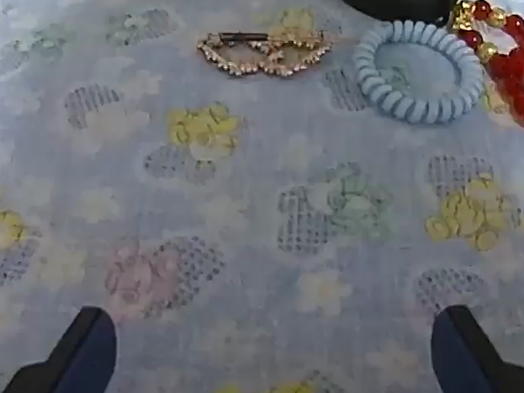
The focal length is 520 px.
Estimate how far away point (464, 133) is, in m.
0.178
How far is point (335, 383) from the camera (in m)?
0.126
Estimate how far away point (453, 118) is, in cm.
18.0
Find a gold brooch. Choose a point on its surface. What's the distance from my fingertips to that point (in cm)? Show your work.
Where the fingertips would meet: at (270, 310), depth ≈ 13.1 cm
Gold brooch: at (285, 52), depth ≈ 20.1 cm
Forward = object depth − fingertip depth = 20.1 − 13.1 = 7.0 cm
Right of the fingertips ≈ 0.6 cm
Down from the fingertips ≈ -8.4 cm
Straight-line distance = √(forward² + right² + down²) = √(7.0² + 0.6² + (-8.4)²) = 11.0 cm
